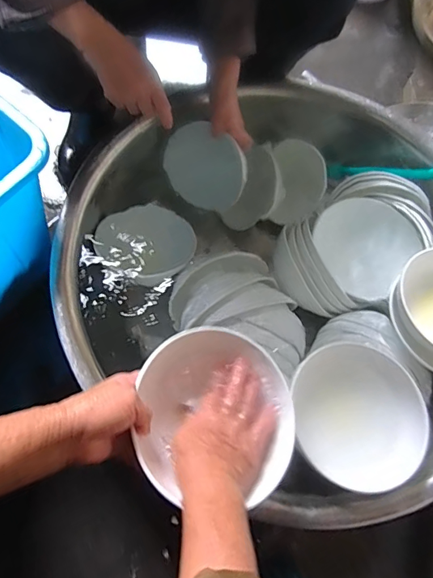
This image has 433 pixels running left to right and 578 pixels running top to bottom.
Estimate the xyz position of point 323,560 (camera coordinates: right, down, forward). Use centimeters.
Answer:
(16.2, 40.5, 73.3)

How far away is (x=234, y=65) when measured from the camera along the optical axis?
0.680 metres

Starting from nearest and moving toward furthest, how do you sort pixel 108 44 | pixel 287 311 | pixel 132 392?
1. pixel 132 392
2. pixel 108 44
3. pixel 287 311

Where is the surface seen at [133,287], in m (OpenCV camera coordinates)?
(-0.129, -0.006, 0.675)

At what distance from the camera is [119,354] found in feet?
2.075

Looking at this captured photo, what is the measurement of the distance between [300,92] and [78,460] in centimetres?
73.0

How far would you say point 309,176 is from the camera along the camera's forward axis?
2.635 feet

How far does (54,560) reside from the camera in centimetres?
70.8

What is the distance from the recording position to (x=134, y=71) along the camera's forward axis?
0.540 m

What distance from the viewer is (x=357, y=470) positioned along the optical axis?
0.575 m

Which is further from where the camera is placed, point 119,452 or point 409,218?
point 409,218

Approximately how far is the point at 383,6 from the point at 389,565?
51.33 inches

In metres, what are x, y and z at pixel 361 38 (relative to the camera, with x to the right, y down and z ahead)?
(0.408, -0.703, 1.135)

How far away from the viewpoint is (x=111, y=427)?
437 mm

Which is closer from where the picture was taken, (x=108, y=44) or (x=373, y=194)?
(x=108, y=44)

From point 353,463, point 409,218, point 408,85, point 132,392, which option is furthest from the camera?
point 408,85

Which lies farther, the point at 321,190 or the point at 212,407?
the point at 321,190

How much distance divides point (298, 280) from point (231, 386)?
0.841 feet

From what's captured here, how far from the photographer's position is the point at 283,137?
84.3 cm

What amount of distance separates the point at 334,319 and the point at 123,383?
0.391m

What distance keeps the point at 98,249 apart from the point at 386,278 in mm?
485

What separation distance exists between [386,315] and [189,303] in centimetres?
31.4

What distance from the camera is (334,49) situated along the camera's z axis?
1.117 metres
